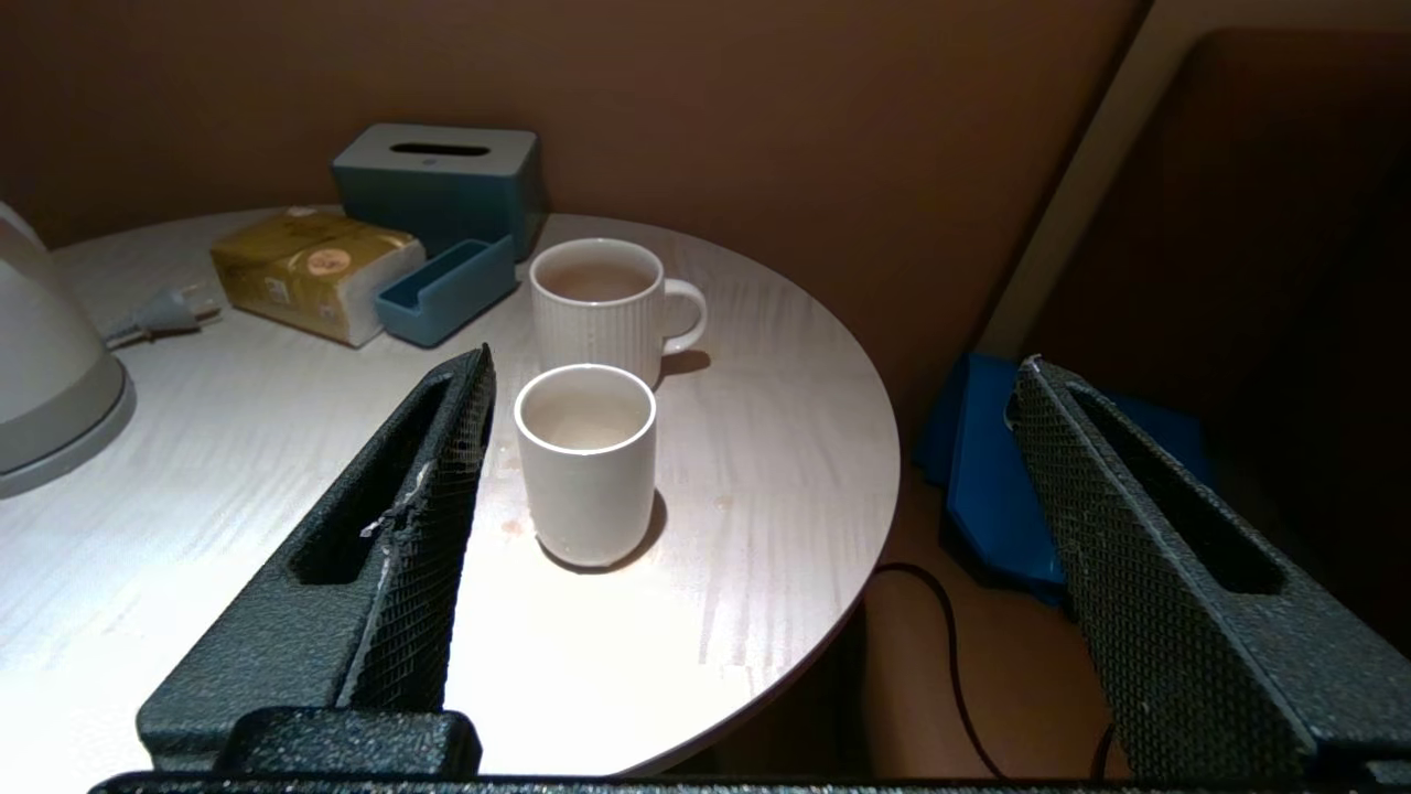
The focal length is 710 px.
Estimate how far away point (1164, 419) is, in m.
0.840
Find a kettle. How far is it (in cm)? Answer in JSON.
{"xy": [66, 384], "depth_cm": 44.3}
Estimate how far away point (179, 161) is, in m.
0.735
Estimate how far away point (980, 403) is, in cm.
80.4
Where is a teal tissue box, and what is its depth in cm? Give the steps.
Location: (443, 183)
Opposite edges: (337, 186), (544, 197)
Apparent size = √((544 - 337)² + (197 - 186)²) = 207 px
True size ≈ 18.5 cm
Depth = focal length · true size / apparent size = 710 · 18.5 / 207 = 63.5 cm
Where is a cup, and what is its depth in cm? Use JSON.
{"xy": [600, 279], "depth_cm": 54.6}
